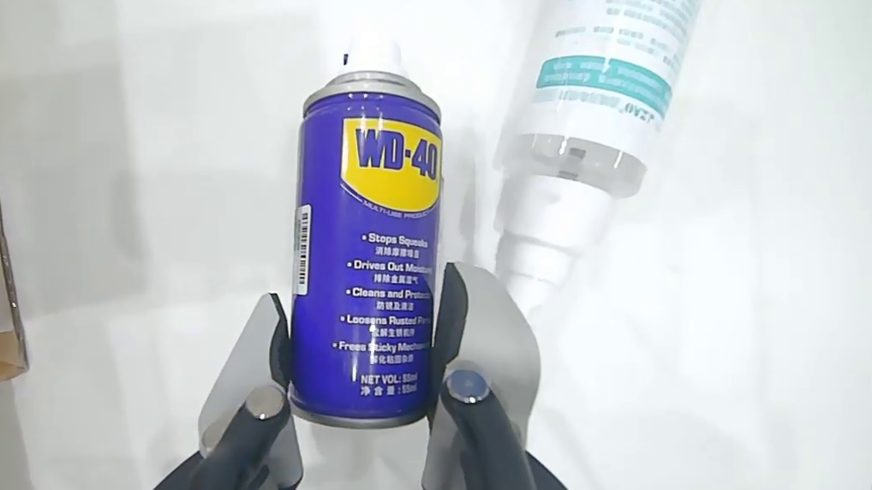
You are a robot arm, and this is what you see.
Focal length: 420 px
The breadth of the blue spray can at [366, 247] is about 1.5 inches.
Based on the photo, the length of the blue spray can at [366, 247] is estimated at 3.5 inches.
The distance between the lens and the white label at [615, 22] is 4.0 inches.
